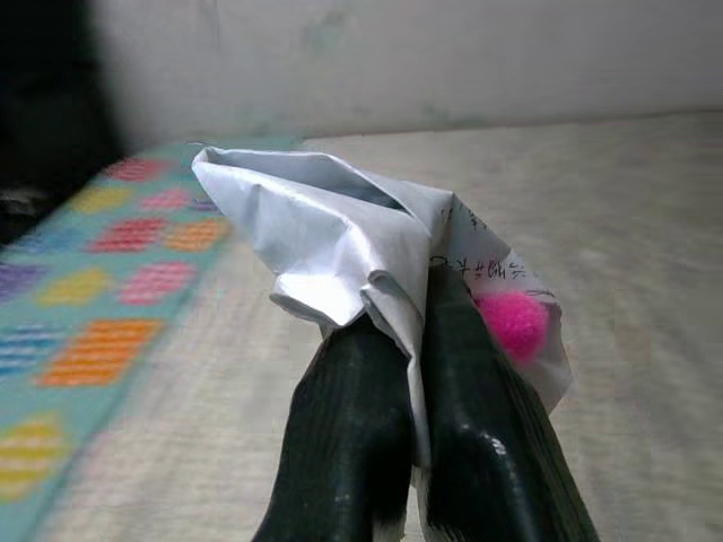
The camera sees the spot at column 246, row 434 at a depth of 51.0 cm.
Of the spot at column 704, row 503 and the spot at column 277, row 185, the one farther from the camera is the spot at column 704, row 503.
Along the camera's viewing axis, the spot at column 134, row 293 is 76.7 cm out.
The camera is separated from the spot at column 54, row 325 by 71.8 cm.
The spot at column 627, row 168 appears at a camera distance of 94.8 cm.
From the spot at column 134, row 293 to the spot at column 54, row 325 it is 12.2 cm.
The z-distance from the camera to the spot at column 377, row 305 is 6.4 cm.
